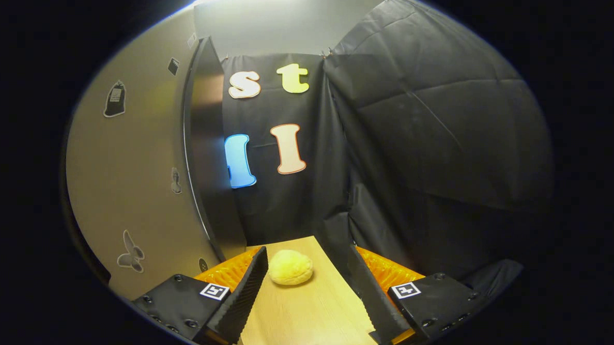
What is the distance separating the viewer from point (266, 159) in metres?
0.840

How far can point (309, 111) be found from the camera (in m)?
0.924

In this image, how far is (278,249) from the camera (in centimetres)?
71.2

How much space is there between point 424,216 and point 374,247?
1.257ft

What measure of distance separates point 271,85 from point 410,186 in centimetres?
93.0

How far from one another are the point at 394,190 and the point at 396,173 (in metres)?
0.090

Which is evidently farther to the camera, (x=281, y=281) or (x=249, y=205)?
(x=249, y=205)

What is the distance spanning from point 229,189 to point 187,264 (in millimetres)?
388

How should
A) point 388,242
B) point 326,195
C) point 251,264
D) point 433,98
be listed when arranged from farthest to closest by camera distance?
point 326,195 > point 388,242 > point 433,98 > point 251,264

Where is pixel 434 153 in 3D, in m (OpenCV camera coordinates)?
(0.392, -0.072, 0.389)

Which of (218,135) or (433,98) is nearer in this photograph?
(433,98)

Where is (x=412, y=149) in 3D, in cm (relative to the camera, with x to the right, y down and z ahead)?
(36.1, -9.4, 47.7)

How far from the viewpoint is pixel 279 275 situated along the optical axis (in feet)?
1.440

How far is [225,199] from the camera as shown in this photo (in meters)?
0.463

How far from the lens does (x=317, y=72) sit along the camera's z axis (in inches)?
36.55

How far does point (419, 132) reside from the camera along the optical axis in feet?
1.399

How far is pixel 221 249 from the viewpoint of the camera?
0.308 m
